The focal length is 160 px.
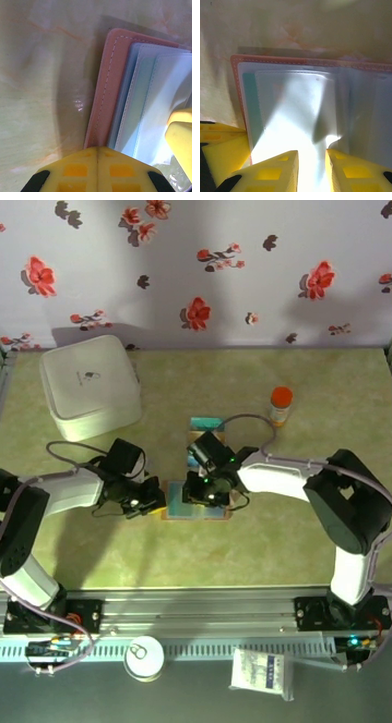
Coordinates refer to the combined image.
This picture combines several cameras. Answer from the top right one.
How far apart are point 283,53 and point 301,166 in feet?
0.259

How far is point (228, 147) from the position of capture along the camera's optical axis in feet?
0.359

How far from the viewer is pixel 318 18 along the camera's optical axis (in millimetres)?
79

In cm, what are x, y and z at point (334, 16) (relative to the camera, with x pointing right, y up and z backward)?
(1.9, 3.9, -7.4)

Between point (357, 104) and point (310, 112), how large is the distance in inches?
1.08

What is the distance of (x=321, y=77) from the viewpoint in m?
0.082

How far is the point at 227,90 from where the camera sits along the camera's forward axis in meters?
0.138

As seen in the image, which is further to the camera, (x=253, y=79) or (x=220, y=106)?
(x=220, y=106)

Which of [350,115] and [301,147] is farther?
[301,147]

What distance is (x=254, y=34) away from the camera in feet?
0.343

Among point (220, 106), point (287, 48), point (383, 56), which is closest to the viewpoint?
point (383, 56)

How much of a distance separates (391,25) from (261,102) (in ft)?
0.285

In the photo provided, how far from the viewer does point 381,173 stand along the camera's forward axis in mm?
59

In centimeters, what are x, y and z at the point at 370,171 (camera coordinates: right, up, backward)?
(3.1, -3.2, -6.2)

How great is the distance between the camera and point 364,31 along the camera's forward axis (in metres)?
0.069

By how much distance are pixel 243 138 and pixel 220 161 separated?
0.023 metres

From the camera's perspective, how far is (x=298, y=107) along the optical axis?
9.4 centimetres

